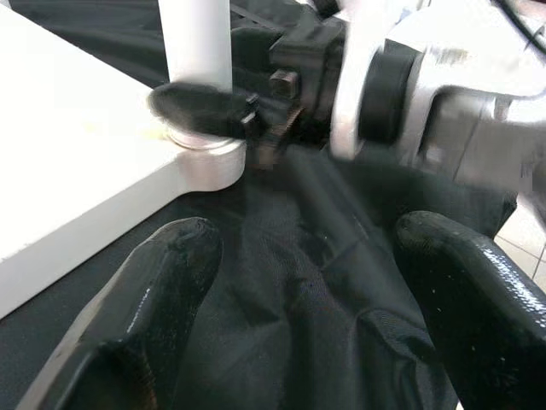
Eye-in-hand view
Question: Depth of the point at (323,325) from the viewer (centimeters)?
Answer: 16.8 cm.

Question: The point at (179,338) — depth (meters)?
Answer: 0.072 m.

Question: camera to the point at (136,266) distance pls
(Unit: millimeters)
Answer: 68 mm.

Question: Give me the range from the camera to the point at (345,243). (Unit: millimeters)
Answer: 206 mm.

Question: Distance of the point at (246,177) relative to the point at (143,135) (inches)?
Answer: 2.8 in.

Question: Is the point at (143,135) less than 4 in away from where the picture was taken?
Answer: Nope.

